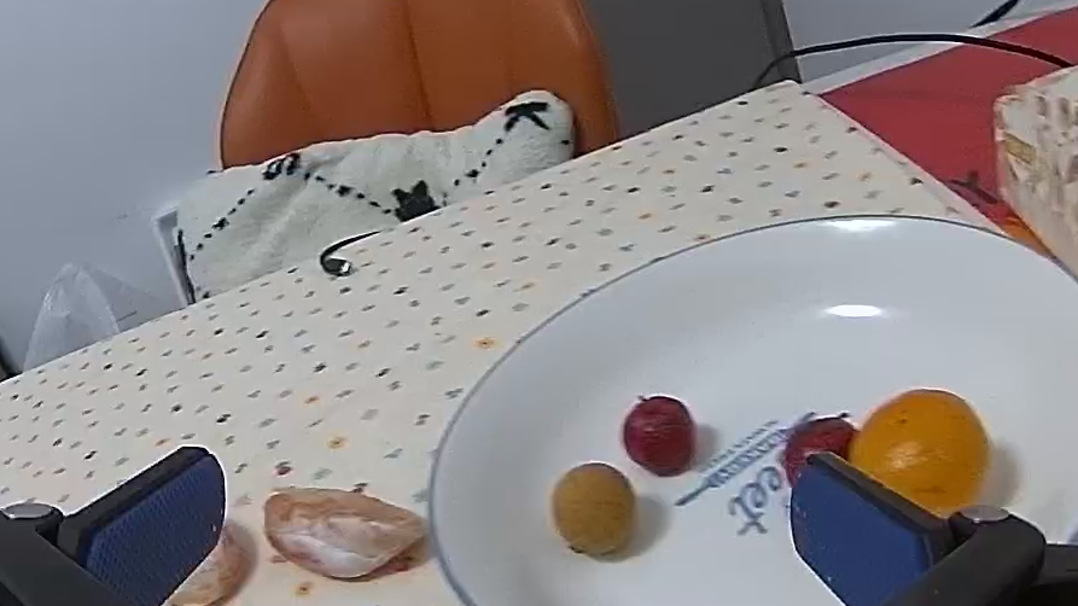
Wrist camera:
**Question:** A point one quarter of the way from the orange at (922, 444) toward the yellow fruit at (594, 503) lies on which side of the orange at (922, 444), right or left?
**Answer:** Left.

**Question:** Suppose a straight sweep across the picture passes the yellow fruit at (594, 503) and then the orange at (922, 444). Does it end on the right or left side?
**Answer:** Right.

